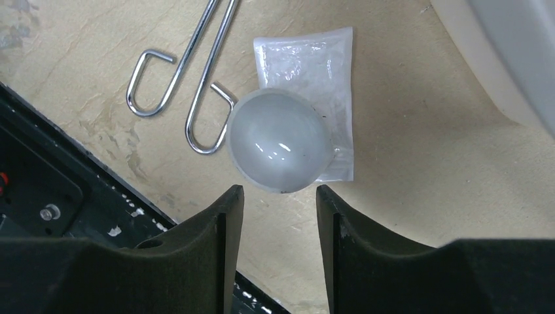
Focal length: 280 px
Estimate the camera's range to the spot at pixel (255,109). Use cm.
roughly 16.6 cm
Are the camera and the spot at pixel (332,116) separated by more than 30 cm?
no
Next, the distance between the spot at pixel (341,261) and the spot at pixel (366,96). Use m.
roughly 0.119 m
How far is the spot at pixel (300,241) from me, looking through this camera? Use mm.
roughly 212 mm
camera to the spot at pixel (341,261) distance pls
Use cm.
roughly 8.7 cm
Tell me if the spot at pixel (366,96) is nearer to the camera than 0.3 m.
yes
